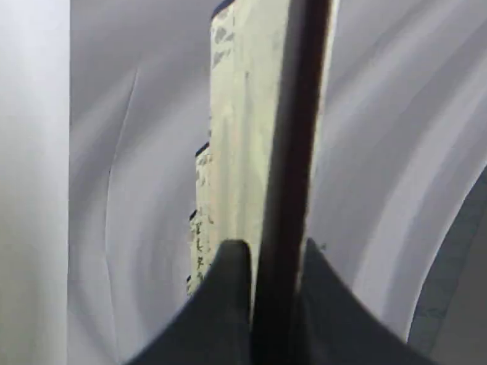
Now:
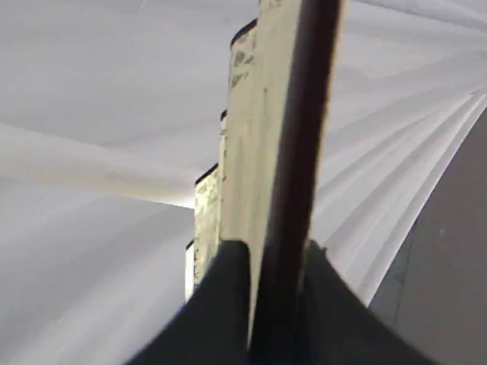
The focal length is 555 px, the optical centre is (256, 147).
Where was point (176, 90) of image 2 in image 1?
out of view
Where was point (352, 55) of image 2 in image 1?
out of view
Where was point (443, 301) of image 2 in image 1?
out of view
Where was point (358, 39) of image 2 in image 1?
out of view
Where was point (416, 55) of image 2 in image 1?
out of view
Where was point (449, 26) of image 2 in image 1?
out of view
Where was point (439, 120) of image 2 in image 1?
out of view
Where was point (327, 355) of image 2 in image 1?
on the gripper
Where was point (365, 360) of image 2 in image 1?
on the gripper
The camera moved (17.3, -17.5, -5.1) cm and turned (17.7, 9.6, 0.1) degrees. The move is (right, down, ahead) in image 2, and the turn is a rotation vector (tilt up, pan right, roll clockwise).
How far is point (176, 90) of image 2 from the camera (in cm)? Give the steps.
Match in image 1: out of view, so can't triangulate
Depth by eye ≈ 107.2 cm
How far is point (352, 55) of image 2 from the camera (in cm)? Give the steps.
Match in image 1: out of view, so can't triangulate
Depth by eye ≈ 112.0 cm
